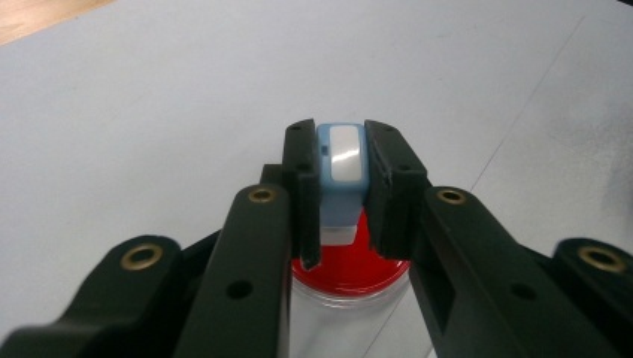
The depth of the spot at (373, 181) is 95 millimetres.
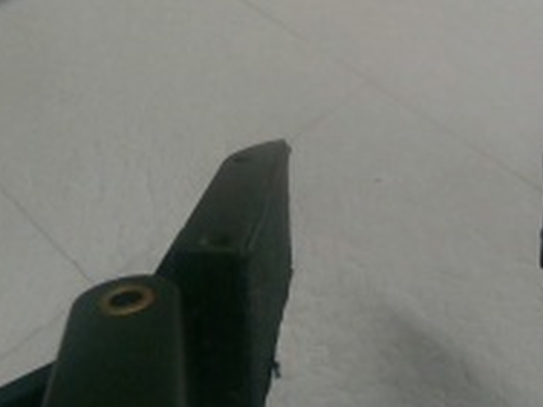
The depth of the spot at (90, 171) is 162 millimetres.
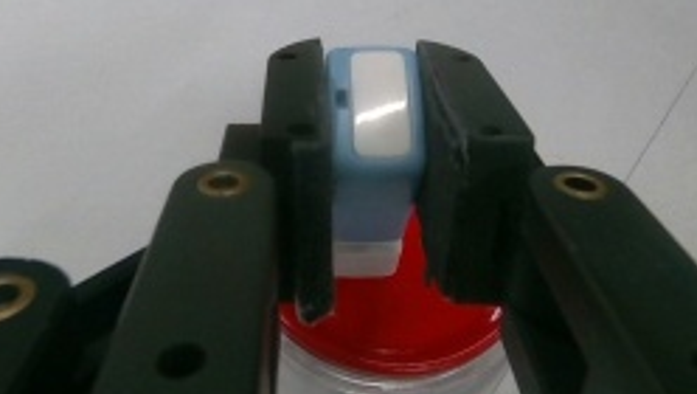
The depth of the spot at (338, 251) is 121 millimetres.
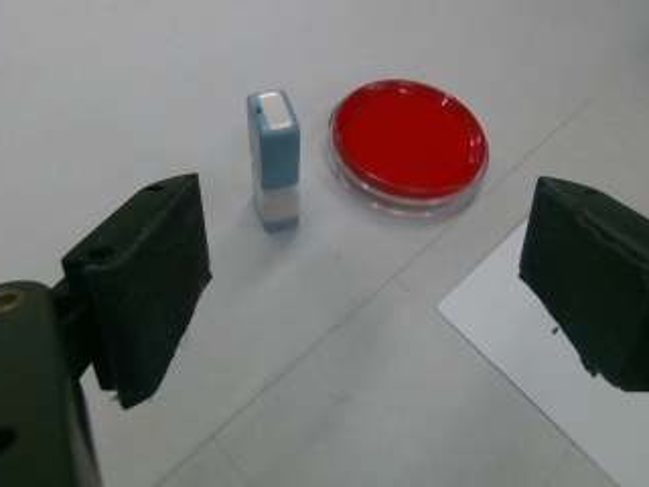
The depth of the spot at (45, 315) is 67 millimetres.
